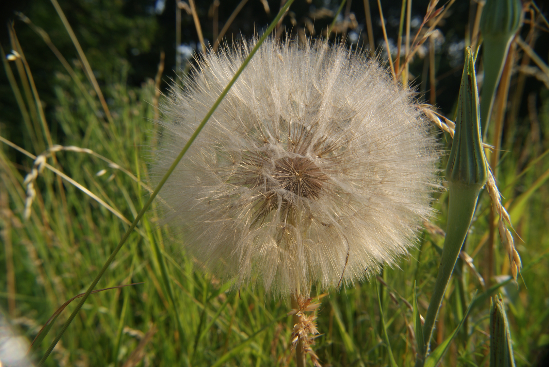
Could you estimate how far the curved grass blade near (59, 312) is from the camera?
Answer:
11.2 centimetres.
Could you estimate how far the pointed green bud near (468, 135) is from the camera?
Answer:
10.2 centimetres.
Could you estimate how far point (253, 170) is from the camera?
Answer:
14.7 centimetres.
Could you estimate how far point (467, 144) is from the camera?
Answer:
10.3 centimetres.
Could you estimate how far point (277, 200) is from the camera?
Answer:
14.5 centimetres.
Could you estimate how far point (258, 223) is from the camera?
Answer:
14.6 centimetres.
